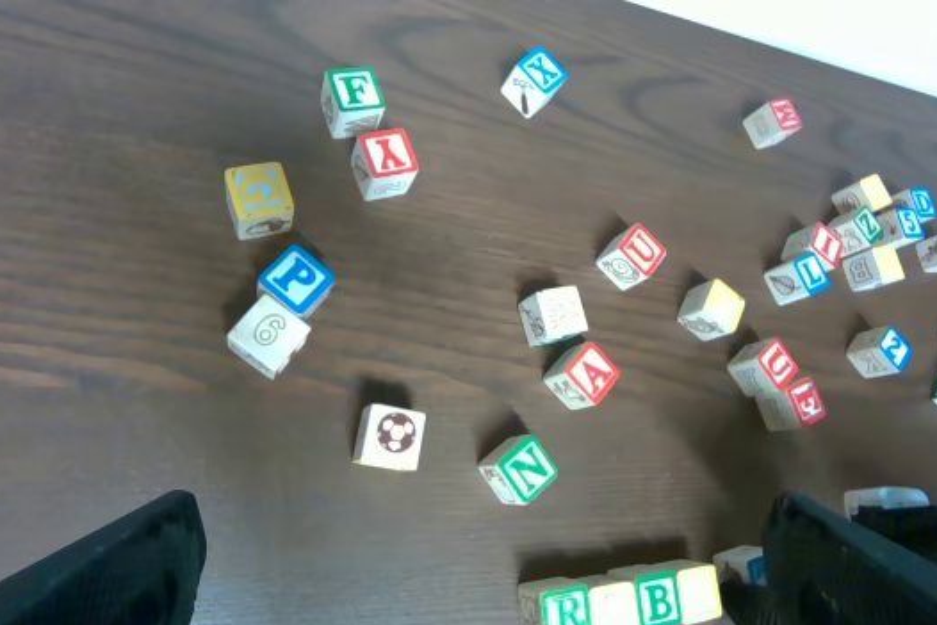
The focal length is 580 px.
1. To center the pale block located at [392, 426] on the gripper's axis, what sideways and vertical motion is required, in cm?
left by 4.5 centimeters / down by 11.1 centimeters
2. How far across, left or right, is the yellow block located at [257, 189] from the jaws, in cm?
left by 11.9 centimeters
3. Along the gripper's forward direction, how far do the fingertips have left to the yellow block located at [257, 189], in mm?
about 240 millimeters
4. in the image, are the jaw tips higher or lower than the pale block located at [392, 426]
lower
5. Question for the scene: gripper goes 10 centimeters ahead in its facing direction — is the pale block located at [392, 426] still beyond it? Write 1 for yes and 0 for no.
1
